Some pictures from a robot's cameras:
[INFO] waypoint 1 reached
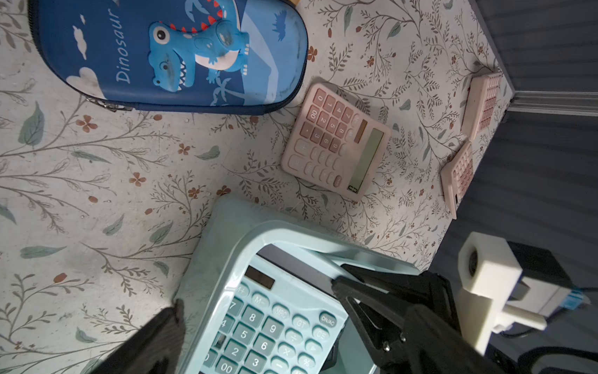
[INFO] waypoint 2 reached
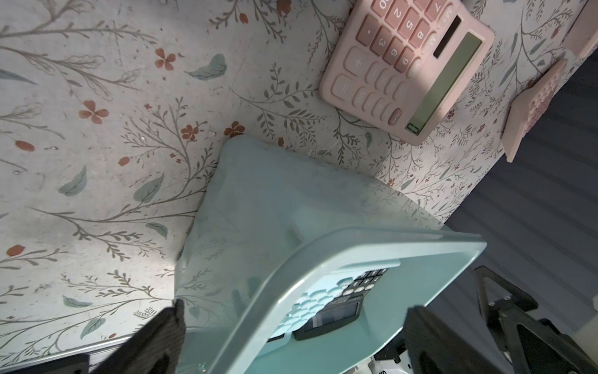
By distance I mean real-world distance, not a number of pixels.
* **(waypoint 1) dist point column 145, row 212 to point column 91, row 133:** 89 mm
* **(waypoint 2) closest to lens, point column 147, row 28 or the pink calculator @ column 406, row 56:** Point column 147, row 28
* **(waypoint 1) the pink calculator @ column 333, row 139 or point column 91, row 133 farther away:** The pink calculator @ column 333, row 139
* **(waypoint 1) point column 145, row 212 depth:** 255 mm
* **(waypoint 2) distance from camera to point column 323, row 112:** 235 mm
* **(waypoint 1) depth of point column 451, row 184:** 541 mm
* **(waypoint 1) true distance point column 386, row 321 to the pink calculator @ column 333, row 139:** 216 mm
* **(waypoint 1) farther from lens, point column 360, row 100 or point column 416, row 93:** Point column 416, row 93
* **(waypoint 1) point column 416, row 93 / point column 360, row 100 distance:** 139 mm
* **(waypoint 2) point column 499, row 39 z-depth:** 309 mm
